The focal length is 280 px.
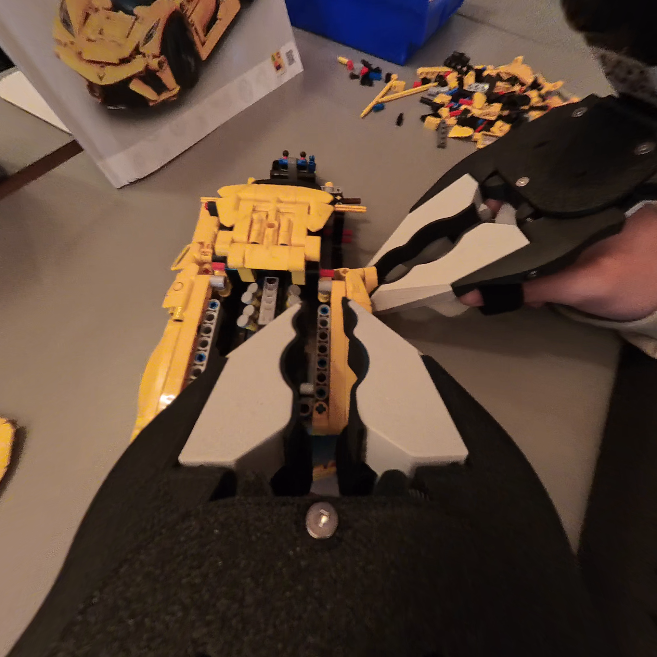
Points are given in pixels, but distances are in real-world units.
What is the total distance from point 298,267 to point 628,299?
184 mm

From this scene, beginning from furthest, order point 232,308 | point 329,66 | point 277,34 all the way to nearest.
point 329,66
point 277,34
point 232,308

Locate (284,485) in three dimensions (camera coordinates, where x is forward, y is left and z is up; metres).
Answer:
(0.152, 0.024, -0.086)

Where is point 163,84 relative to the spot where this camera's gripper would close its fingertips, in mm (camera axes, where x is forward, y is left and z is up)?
(87, 144, 198)

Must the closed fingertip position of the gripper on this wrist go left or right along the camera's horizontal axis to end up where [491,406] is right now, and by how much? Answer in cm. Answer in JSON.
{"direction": "right", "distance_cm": 11.3}

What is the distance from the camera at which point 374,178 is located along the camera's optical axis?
10.89 inches

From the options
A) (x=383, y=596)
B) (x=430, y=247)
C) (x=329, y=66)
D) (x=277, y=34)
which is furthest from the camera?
(x=329, y=66)

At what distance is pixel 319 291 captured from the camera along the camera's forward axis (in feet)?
0.54

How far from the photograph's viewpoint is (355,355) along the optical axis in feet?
0.34

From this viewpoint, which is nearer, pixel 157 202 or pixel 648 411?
pixel 648 411

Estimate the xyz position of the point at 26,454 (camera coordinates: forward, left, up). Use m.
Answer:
(0.165, 0.181, -0.075)

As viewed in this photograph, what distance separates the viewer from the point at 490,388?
0.20 metres

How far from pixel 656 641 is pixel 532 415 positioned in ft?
0.35

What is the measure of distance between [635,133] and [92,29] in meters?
0.33

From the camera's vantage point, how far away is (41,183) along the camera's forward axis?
25.1cm

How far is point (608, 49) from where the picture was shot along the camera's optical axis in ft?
0.35

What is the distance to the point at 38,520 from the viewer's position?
0.15 meters

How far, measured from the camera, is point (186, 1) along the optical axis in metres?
0.23

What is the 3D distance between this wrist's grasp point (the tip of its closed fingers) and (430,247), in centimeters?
9.0

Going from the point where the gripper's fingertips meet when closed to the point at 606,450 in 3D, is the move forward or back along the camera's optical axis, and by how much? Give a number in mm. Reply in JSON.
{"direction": "forward", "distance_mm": 27}

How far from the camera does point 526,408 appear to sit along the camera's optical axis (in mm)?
192

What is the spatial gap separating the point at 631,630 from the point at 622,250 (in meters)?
0.19

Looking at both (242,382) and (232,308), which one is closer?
(242,382)

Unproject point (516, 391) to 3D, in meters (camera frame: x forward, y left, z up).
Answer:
(0.197, -0.135, -0.045)

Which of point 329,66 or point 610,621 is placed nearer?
point 610,621

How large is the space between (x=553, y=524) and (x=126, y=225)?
31.2cm

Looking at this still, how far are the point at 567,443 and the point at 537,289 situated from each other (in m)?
0.11
